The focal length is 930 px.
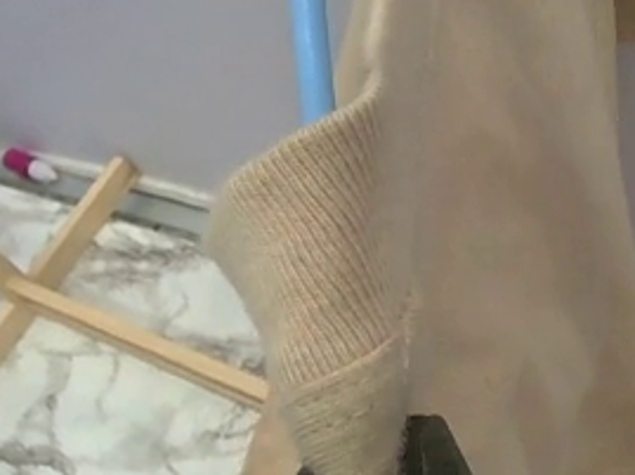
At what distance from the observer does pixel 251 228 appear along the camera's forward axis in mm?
106

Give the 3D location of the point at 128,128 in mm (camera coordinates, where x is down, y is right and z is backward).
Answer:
(-82, -143, -744)

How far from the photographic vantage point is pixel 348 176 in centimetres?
10.3

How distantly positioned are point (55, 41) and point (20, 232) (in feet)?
0.70

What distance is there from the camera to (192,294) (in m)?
0.72

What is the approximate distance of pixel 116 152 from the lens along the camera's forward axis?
0.80 m

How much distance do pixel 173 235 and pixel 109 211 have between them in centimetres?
6.8

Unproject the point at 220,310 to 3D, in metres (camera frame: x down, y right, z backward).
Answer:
(0.055, -0.070, -0.697)

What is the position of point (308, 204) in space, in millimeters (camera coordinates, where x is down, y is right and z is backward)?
(-3, -1, -103)

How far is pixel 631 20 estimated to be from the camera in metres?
0.36

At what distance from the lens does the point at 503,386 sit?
0.653 feet

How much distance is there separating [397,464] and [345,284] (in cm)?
2.4

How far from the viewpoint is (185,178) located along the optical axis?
30.32 inches

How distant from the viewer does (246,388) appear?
2.054ft

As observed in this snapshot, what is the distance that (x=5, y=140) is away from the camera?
906 mm
